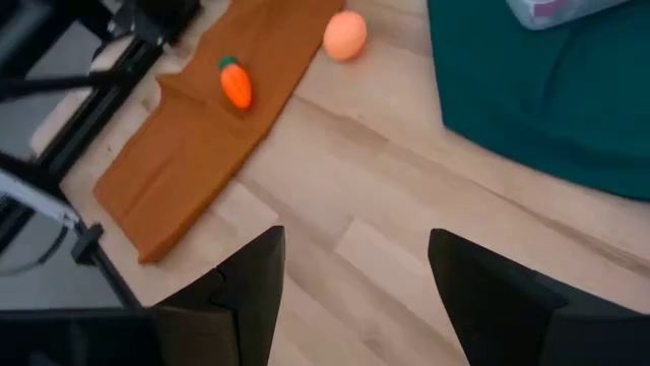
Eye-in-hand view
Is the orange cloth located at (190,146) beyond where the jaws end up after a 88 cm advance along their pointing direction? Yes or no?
No.
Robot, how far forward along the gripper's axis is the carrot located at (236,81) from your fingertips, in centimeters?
The carrot located at (236,81) lies ahead of the gripper tips, along the gripper axis, by 37.5 cm.
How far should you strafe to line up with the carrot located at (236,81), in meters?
For the fingers to line up with the carrot located at (236,81), the hand should shift 0.129 m to the left.
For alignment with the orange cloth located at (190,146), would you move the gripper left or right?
In the photo, the orange cloth located at (190,146) is found to the left of the gripper.
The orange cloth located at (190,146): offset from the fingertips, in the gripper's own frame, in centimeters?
In the end effector's own frame, reaching the orange cloth located at (190,146) takes a move of 20.3 cm to the left, 5.9 cm down and 37.0 cm forward.
